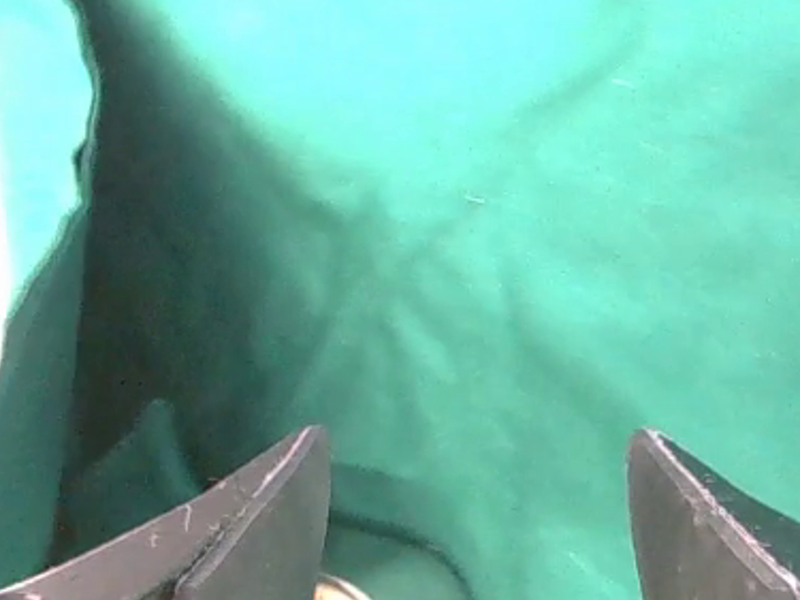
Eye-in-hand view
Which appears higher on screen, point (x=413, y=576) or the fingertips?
The fingertips
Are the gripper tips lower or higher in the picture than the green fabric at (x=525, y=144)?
Lower
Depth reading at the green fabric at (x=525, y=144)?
23.7 centimeters
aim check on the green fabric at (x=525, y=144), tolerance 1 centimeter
No
